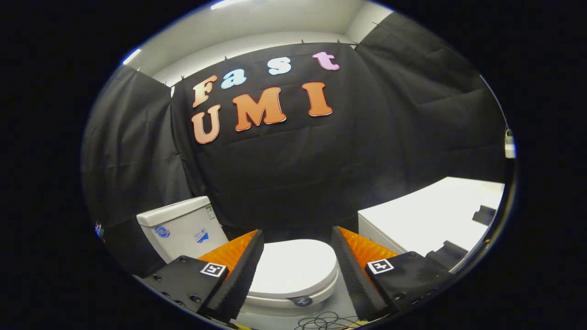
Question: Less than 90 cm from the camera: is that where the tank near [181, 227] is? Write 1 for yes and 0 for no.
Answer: 1

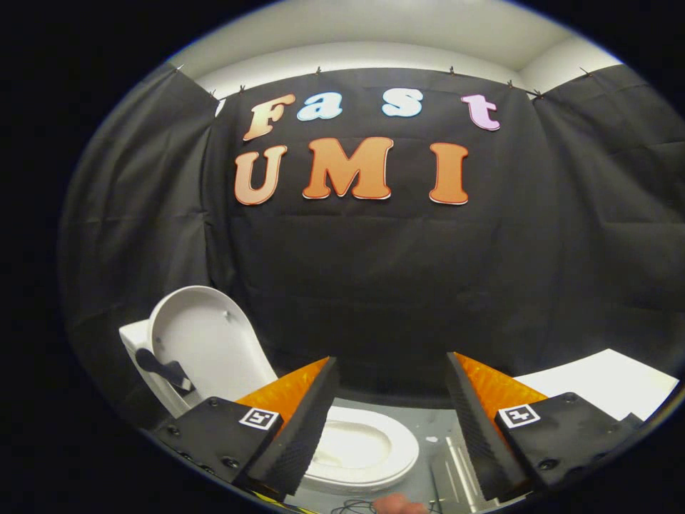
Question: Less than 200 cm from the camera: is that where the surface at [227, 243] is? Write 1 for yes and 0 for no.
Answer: 1

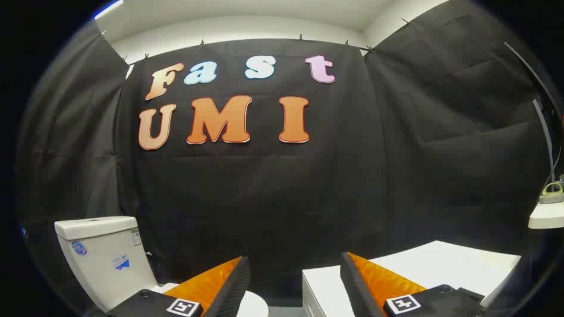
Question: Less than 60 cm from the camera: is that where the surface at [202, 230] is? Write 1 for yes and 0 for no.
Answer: 0

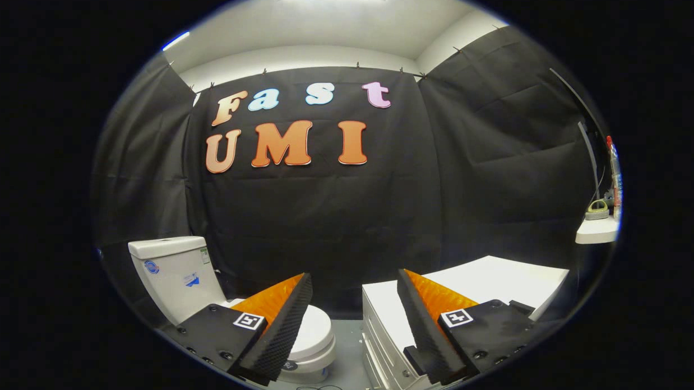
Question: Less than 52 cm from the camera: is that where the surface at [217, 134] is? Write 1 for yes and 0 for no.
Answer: 0

